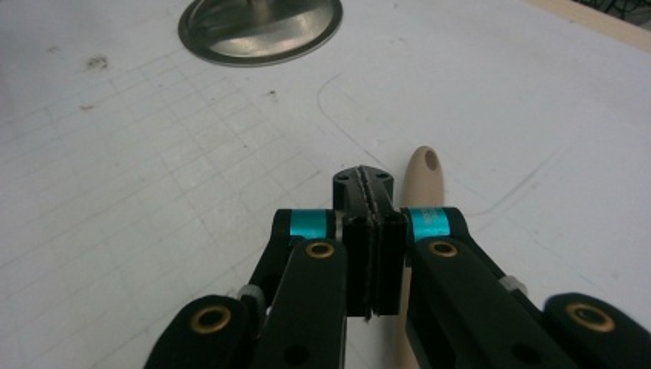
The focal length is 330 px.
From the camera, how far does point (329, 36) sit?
0.278m

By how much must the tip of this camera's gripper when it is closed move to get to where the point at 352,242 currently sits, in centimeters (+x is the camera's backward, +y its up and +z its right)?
(3.8, -0.6, -0.3)

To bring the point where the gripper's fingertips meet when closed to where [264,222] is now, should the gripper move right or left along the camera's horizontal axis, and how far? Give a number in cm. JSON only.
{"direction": "left", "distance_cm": 4.2}

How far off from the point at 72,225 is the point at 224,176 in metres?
0.088

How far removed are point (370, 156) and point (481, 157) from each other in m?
0.067

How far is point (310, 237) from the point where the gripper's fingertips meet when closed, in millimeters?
38

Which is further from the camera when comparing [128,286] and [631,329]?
[128,286]

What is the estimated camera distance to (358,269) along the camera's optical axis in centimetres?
7.5

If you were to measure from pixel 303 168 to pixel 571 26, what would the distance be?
262 millimetres

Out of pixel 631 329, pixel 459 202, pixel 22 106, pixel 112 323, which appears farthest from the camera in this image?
pixel 22 106

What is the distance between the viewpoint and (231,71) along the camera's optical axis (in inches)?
10.24

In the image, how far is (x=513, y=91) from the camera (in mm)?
235

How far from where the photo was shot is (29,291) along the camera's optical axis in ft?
0.546

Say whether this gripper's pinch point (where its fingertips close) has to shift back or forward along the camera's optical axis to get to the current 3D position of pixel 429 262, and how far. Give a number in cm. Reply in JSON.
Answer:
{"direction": "back", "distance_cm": 4.8}

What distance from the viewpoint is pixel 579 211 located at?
0.590ft

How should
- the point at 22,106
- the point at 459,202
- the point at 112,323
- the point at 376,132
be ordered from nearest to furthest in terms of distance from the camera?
the point at 112,323
the point at 459,202
the point at 376,132
the point at 22,106

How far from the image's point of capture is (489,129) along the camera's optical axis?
215mm

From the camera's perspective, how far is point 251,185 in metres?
0.197

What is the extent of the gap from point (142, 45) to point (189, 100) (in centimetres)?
9.4

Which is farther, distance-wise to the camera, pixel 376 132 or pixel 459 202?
pixel 376 132

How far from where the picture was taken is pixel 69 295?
164mm

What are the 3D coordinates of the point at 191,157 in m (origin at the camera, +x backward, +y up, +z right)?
(-0.211, 0.017, -0.085)

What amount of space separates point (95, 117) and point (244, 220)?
0.147 meters

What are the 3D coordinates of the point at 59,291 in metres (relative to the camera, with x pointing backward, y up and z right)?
(-0.166, -0.054, -0.133)

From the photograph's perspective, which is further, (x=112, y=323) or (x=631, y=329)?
(x=112, y=323)

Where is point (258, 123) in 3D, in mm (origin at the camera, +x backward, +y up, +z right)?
(-226, 41, -45)

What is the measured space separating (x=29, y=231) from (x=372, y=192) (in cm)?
20.6
